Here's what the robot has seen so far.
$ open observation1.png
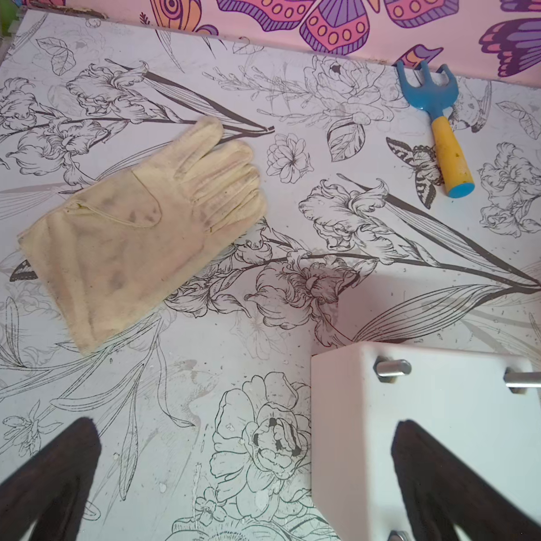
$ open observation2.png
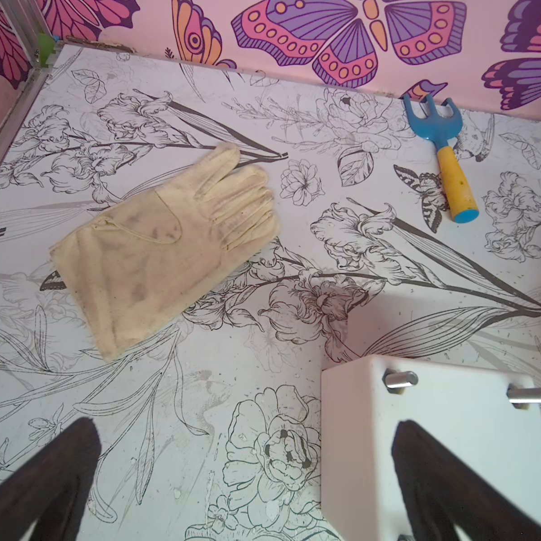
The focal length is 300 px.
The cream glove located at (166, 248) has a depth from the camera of 32.3 cm.
